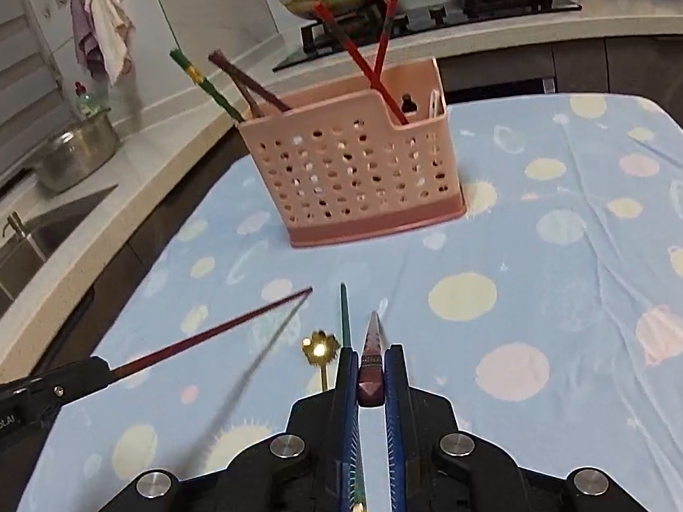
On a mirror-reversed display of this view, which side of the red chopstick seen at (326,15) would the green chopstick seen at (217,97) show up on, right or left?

Right

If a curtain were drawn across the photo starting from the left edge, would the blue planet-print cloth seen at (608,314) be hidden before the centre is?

No

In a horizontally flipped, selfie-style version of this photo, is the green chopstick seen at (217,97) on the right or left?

Right

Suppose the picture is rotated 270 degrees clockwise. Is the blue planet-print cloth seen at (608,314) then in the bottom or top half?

Top

